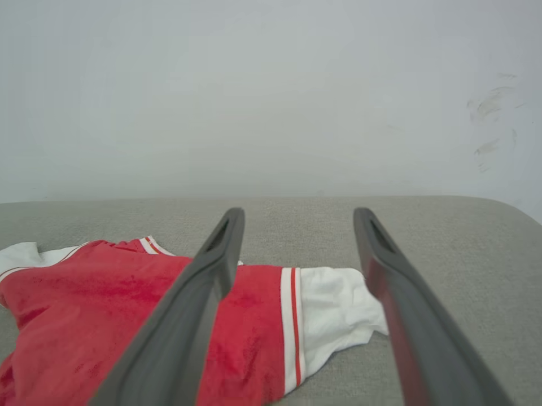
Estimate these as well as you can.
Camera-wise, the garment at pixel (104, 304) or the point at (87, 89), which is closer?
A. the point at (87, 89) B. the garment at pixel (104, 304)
B
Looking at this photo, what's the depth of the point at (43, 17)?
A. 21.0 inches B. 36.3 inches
A
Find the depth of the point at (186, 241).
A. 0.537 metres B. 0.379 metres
B
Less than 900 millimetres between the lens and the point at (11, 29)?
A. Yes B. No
A
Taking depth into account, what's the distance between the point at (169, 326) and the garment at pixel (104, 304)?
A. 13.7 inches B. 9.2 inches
B
